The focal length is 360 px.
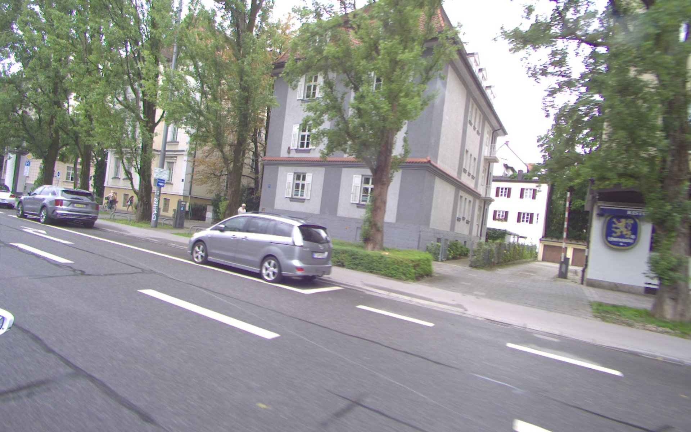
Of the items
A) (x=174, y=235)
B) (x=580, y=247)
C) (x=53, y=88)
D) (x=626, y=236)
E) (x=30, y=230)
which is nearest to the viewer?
(x=30, y=230)

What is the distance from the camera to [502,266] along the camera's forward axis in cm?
2274

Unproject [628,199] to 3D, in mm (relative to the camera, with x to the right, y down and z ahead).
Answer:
(11723, -1049, 14801)

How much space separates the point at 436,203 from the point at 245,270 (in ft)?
47.4

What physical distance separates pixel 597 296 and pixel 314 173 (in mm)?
16958

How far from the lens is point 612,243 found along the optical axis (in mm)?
15040

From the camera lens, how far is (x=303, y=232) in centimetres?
850

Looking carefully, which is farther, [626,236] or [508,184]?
[508,184]

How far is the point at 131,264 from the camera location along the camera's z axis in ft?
28.6

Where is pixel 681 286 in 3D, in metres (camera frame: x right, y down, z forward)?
(8.39, 1.46, 8.92)

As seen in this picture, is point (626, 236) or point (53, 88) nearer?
point (626, 236)

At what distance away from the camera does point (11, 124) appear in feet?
89.3

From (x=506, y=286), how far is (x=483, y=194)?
21237 mm

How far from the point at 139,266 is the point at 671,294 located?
43.3ft

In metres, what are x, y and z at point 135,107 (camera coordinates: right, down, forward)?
(-12.75, -6.84, 21.45)

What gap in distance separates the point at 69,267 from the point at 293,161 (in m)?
18.5

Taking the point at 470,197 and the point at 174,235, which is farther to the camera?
the point at 470,197

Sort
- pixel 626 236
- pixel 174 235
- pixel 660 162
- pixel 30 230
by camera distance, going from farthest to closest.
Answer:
pixel 174 235
pixel 626 236
pixel 30 230
pixel 660 162

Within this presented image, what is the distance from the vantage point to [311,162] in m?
24.0

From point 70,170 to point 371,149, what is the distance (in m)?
62.4

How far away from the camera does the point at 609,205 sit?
15.0 meters

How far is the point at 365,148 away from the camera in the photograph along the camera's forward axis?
44.5 ft

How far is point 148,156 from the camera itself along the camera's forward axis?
20.2m
